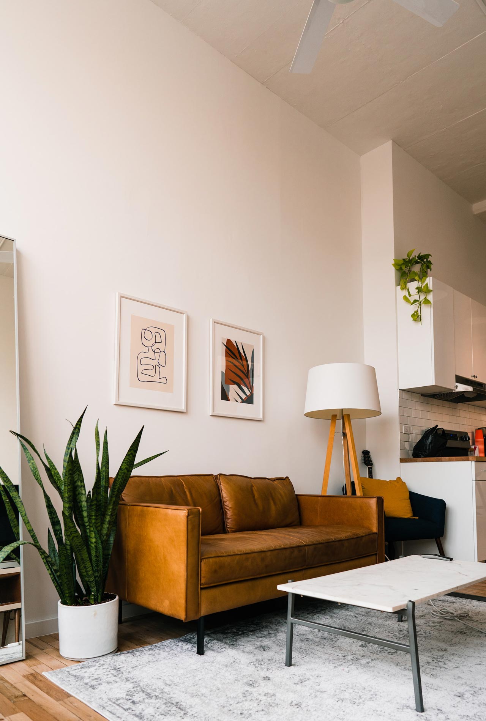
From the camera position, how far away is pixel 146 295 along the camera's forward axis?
3348 millimetres

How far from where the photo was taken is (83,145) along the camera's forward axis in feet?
10.3

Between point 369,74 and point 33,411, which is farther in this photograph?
point 369,74

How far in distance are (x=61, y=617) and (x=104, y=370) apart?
49.5 inches

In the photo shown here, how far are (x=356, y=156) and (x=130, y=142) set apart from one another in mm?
2743

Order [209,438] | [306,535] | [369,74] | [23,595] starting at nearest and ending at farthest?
[23,595] → [306,535] → [209,438] → [369,74]

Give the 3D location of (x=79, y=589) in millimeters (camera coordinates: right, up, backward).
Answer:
(-723, -1014, -2504)

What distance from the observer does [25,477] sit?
2.69 m

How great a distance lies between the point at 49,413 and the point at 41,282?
2.18 ft

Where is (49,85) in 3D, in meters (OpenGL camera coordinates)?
(-1.03, 1.47, -3.01)

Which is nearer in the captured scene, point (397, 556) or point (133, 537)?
point (133, 537)

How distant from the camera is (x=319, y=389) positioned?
13.0 ft

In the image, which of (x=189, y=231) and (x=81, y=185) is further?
(x=189, y=231)

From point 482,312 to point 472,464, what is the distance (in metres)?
2.03

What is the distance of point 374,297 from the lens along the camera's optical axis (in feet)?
16.8

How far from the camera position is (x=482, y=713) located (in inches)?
70.5

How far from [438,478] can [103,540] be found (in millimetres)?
2986

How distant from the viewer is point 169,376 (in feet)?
11.1

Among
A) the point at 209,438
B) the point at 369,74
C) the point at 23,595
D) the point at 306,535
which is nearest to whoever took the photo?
the point at 23,595

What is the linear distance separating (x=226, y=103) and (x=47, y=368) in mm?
2418

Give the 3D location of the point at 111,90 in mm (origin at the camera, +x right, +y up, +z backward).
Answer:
(-774, 1583, -3312)

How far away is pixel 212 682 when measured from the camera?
2035mm

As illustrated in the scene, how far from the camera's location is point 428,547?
446 centimetres
